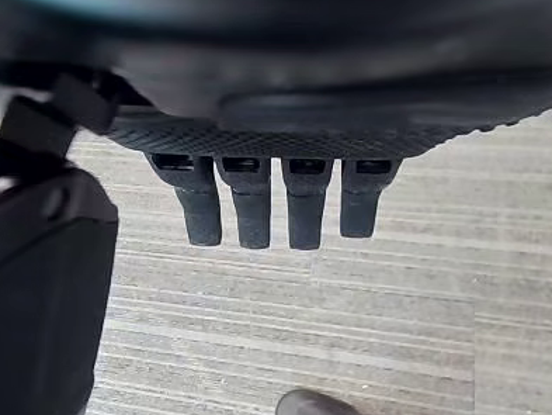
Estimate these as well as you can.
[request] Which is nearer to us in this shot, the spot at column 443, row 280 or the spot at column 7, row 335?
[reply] spot at column 7, row 335
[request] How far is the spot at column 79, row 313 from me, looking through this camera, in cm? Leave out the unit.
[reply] 7.6
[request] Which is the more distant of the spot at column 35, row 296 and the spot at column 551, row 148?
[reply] spot at column 551, row 148
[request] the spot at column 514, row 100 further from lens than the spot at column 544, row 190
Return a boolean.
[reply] false
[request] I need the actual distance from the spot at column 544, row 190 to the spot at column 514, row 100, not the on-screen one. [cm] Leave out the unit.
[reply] 62.3
